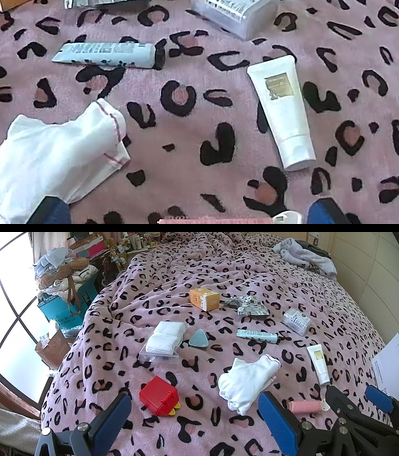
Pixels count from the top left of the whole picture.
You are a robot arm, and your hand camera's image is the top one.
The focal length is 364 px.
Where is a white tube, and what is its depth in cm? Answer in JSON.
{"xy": [283, 109], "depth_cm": 30.8}
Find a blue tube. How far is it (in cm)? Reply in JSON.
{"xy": [109, 54], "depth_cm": 34.7}
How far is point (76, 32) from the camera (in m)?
0.386
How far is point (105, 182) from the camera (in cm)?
28.9
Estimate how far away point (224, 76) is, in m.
0.348
